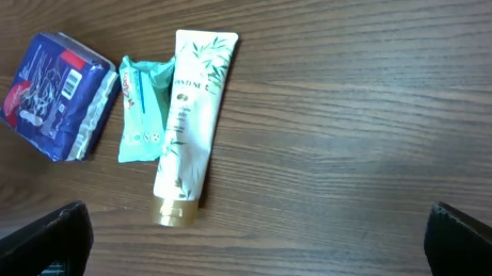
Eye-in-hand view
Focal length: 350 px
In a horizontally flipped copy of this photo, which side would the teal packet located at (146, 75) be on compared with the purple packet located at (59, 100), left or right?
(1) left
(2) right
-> 1
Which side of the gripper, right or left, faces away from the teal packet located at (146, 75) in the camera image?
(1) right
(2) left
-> 1
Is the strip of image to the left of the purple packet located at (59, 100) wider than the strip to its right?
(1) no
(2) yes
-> 1
